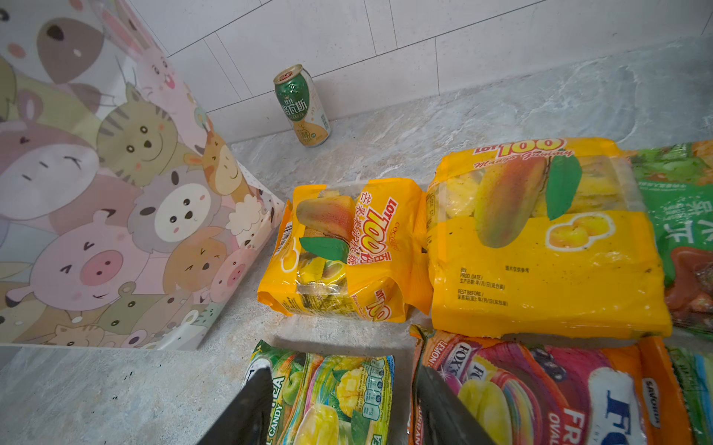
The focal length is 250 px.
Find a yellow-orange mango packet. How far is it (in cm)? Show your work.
Location: (543, 258)
Opposite edges: (542, 139), (551, 333)
Apparent size = √((551 - 542)² + (333 - 139)²) = 194 px
Real size ≈ 14.9 cm
Distance = focal length · real size / apparent size = 250 · 14.9 / 194 = 19.2 cm
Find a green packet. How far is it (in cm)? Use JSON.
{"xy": [330, 391], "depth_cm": 18.7}
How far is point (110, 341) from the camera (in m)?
0.23
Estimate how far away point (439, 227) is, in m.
0.21
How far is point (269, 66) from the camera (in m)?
0.50
